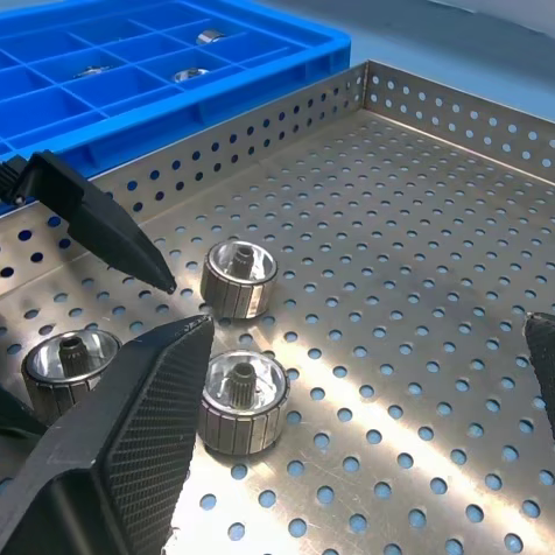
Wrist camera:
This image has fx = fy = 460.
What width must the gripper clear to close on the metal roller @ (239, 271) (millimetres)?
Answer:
36 mm
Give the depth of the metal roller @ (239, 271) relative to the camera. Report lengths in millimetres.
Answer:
239 mm
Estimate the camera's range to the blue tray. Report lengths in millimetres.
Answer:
328 mm
